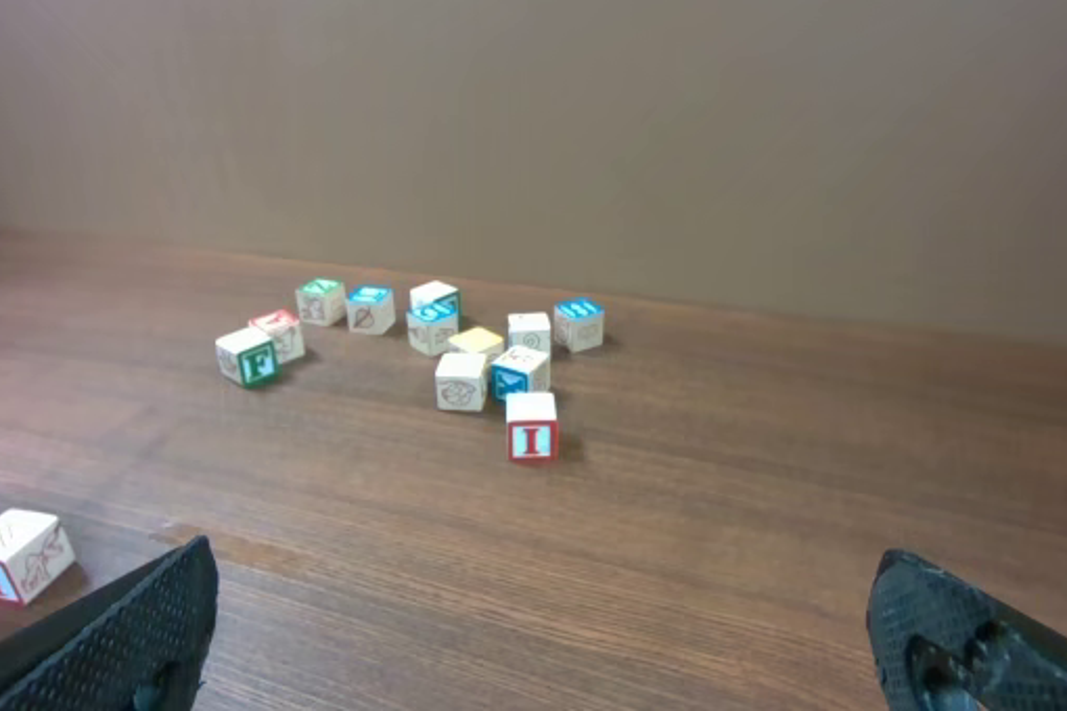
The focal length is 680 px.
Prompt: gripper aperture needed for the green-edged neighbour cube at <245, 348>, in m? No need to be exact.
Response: It measures about 0.04 m.

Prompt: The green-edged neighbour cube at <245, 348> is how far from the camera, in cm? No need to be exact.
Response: 49 cm.

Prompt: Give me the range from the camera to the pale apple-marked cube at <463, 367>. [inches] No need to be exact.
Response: I'd estimate 18 in.

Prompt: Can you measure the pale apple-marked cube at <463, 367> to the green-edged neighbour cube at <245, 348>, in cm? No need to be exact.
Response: Approximately 16 cm.

